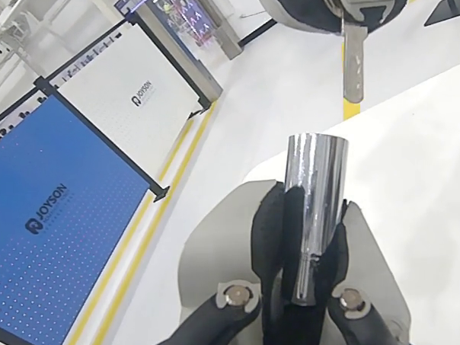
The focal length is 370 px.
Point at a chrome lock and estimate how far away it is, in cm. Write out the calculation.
Position in the image: (315, 179)
Endpoints: (301, 305), (319, 133)
Apparent size = sqrt((319 - 301)^2 + (305 - 133)^2) = 173 px
Actual size ≈ 5.1 cm
Distance from the camera = focal length * actual size / apparent size = 370 * 5.1 / 173 = 10.9 cm
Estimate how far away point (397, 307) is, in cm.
9.4
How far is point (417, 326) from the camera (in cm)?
36.8
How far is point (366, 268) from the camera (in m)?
0.10
